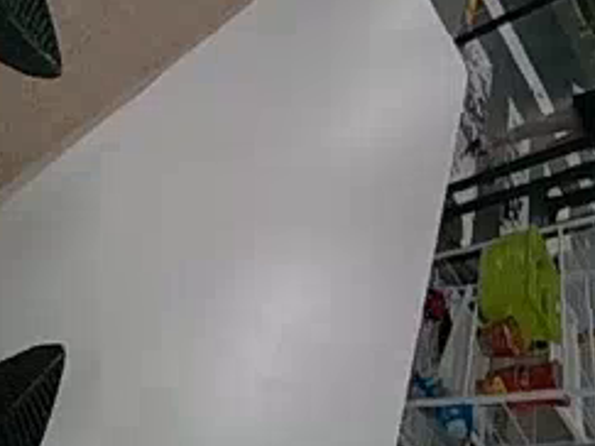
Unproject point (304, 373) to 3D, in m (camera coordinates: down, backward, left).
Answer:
(0.117, -0.417, -0.005)

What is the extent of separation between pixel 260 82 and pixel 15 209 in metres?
0.263

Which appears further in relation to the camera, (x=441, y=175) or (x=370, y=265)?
(x=441, y=175)

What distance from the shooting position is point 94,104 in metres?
0.333

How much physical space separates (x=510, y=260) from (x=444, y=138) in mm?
1205

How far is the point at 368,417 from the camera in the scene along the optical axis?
46.3 cm

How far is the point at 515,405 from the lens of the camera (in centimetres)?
155.5

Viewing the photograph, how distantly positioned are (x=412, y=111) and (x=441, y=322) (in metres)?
1.540

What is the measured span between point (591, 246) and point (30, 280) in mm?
2476

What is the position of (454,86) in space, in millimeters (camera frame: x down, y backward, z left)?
(-230, -901, -263)

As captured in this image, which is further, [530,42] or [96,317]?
[530,42]

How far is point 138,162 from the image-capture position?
0.349 metres

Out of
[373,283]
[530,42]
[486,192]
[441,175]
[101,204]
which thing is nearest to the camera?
[101,204]

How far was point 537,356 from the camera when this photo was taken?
5.611 feet

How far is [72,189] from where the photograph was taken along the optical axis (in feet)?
1.004

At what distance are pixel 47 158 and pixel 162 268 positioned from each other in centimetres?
9.7

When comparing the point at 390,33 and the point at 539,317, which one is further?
the point at 539,317

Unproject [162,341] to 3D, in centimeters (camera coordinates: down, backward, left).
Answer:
(7.3, -32.6, 8.3)

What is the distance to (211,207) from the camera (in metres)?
0.389

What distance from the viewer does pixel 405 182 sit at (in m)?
0.647

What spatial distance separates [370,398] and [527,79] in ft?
18.468

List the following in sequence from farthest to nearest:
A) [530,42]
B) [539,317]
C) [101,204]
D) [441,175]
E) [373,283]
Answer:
1. [530,42]
2. [539,317]
3. [441,175]
4. [373,283]
5. [101,204]

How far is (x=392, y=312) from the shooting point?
1.777 ft
